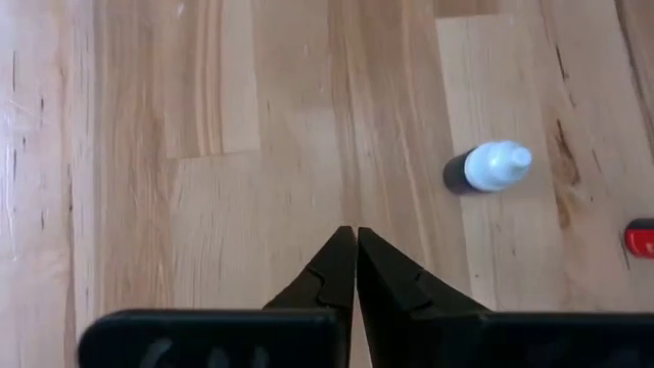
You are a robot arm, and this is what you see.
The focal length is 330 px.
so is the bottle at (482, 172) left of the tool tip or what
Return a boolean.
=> false
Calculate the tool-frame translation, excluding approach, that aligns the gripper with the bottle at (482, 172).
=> 4.4 cm to the right, 2.1 cm up
